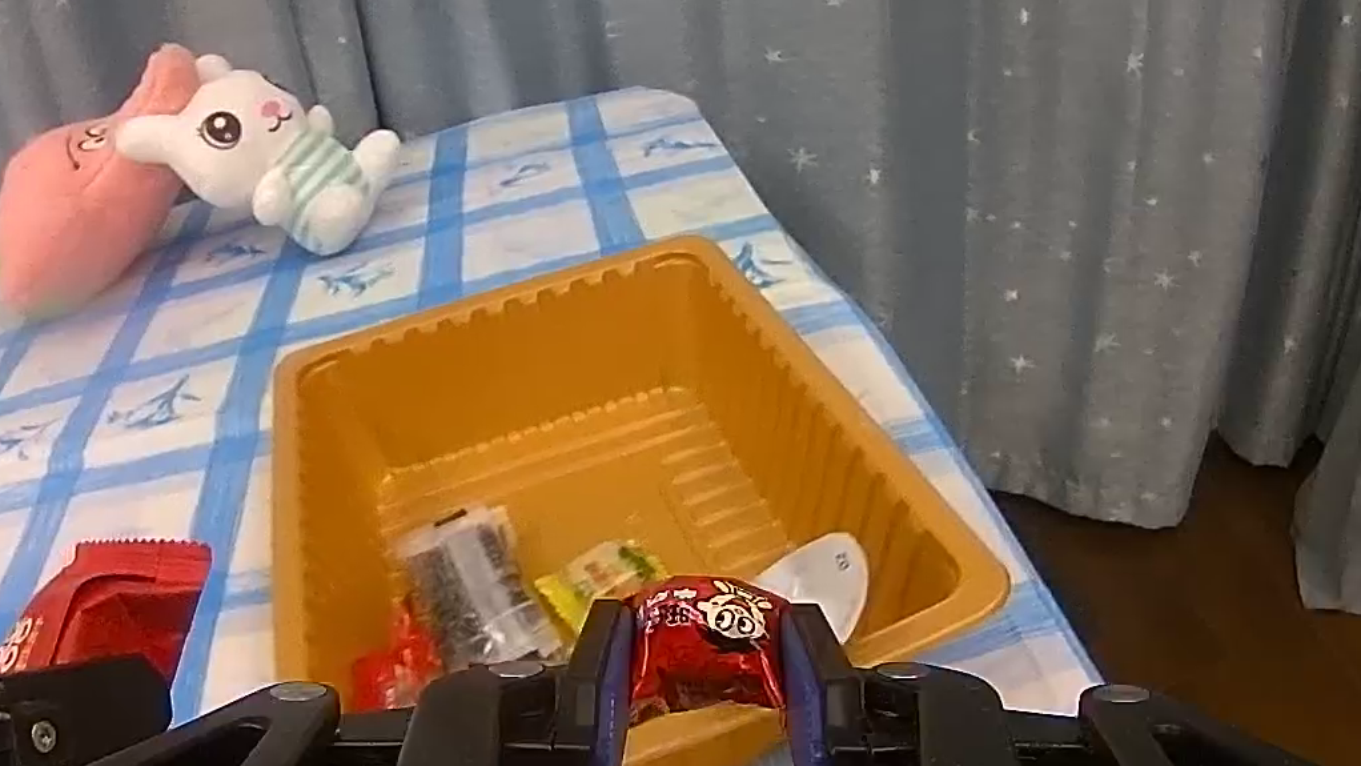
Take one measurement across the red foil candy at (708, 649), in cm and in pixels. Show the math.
Actual span ≈ 1.8 cm
Endpoints: (703, 576), (713, 703)
Span in the image = √((713 - 703)² + (703 - 576)²) = 127 px
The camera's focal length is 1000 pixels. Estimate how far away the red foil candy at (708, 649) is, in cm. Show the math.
Distance = focal length · actual span / span in the image = 1000 · 1.8 / 127 = 14.2 cm
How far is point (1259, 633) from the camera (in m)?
1.163
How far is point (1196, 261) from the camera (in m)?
1.081
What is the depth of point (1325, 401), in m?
1.287
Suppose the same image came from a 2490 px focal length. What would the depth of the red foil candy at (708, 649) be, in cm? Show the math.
Distance = focal length · actual span / span in the image = 2490 · 1.8 / 127 = 35.3 cm
